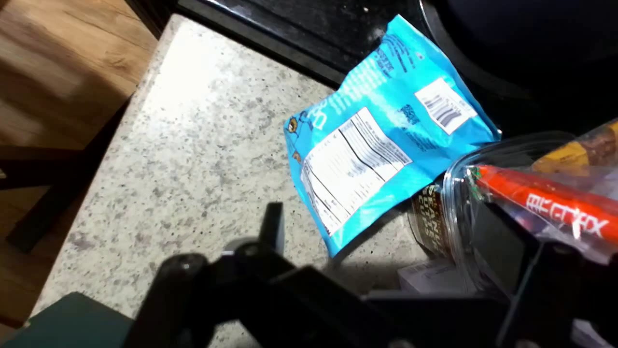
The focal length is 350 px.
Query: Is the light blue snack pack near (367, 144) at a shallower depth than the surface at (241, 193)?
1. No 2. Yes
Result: 2
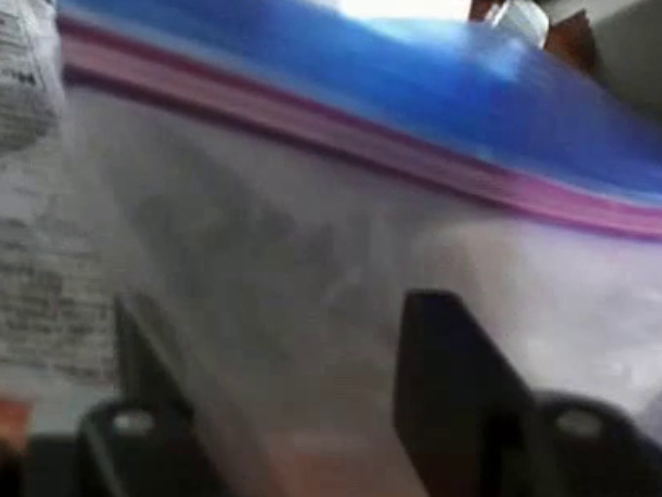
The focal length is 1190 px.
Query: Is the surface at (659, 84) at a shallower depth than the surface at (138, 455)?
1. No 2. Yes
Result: 1
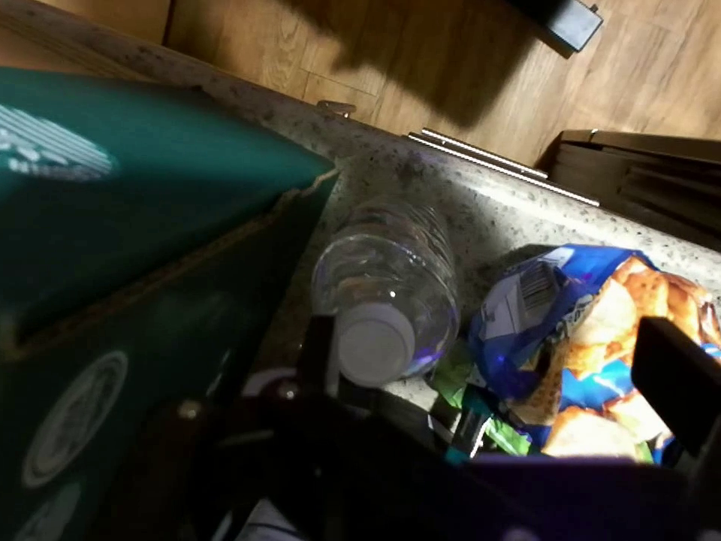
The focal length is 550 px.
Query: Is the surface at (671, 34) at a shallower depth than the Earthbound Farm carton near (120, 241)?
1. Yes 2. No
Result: 2
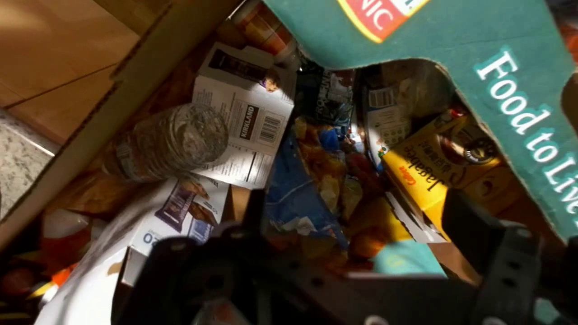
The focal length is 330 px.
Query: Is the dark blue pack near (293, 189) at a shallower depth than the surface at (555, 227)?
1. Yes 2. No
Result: 2
